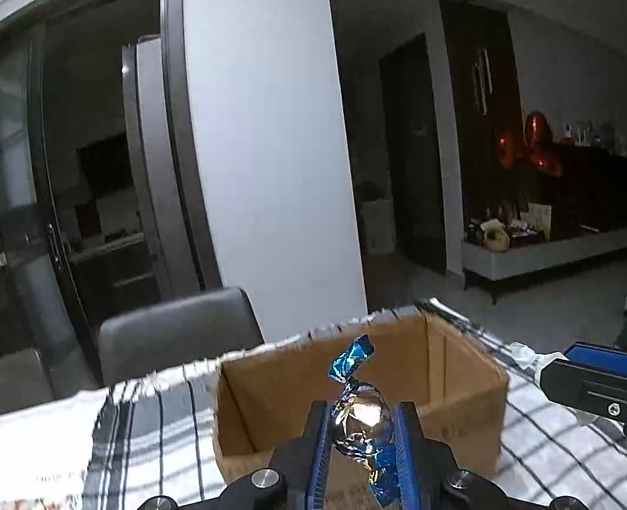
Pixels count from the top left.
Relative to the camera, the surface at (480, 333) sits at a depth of 58.1 centimetres.
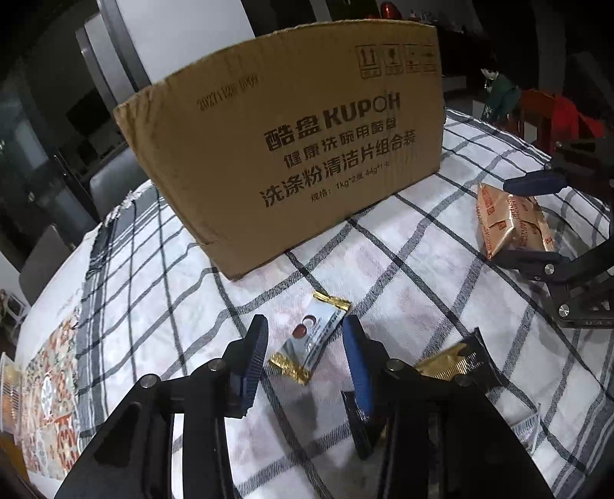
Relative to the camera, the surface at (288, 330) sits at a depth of 14.9 centimetres.
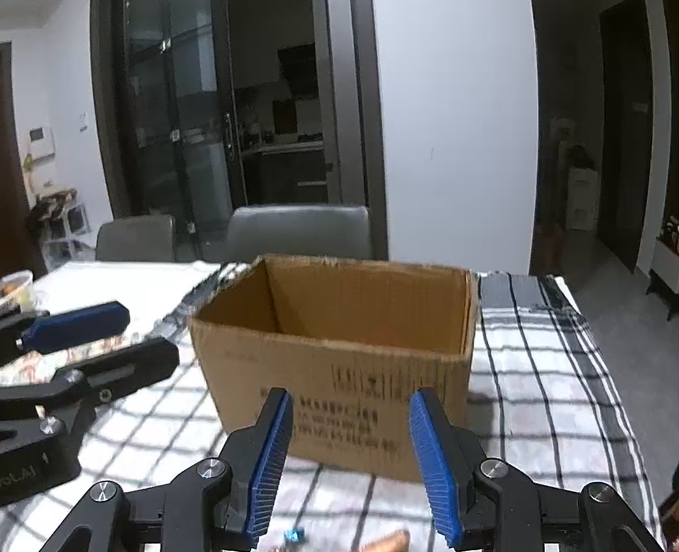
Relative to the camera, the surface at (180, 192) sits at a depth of 186.3 centimetres.
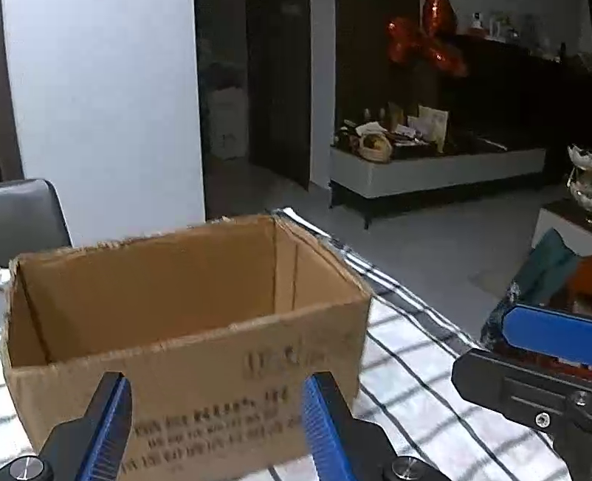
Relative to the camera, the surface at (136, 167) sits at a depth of 141.4 centimetres.
